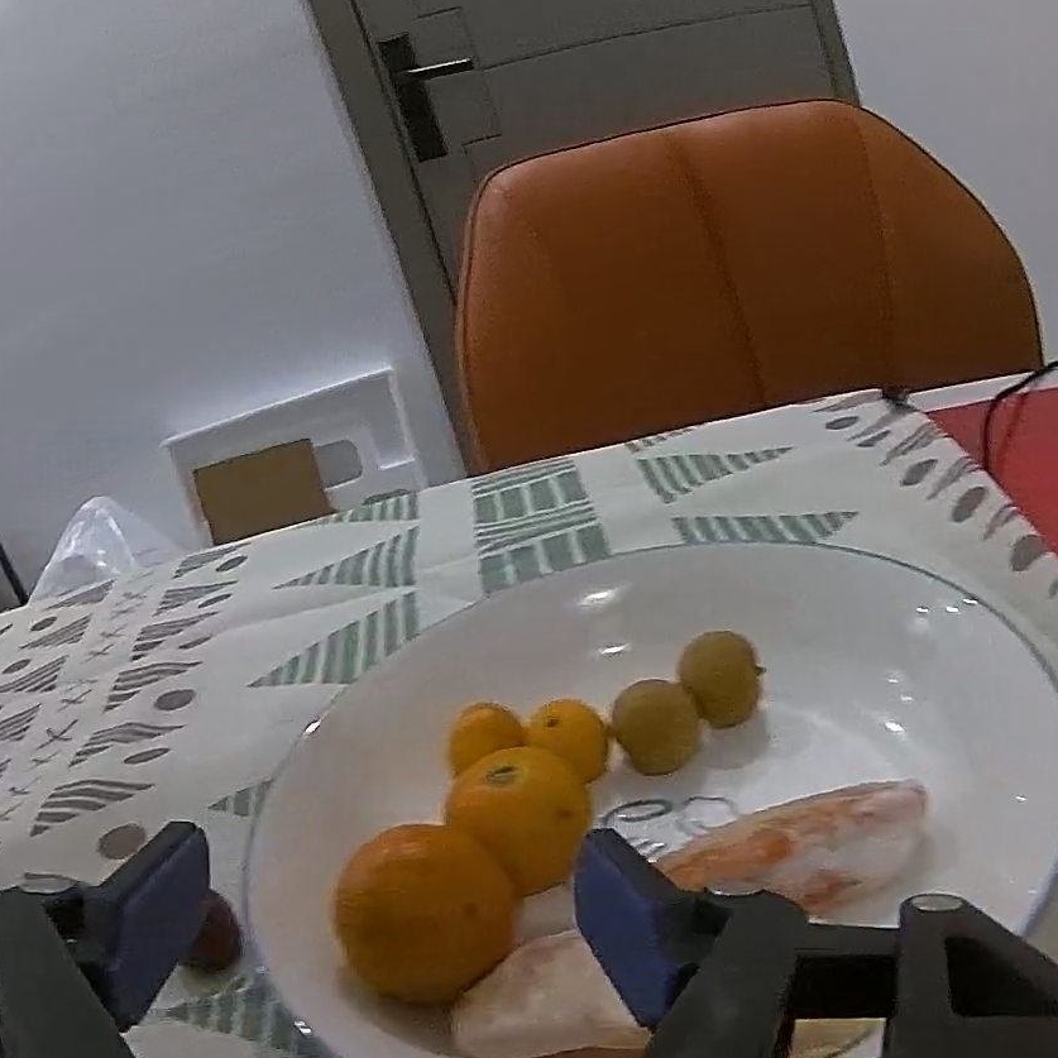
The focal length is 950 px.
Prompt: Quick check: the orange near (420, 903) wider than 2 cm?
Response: Yep

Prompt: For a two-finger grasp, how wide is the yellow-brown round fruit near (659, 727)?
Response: 2.4 cm

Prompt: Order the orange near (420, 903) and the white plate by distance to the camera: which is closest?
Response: The orange

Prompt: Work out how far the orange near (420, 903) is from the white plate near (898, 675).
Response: 14.7 cm

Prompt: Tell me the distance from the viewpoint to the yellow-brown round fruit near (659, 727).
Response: 25.3 cm

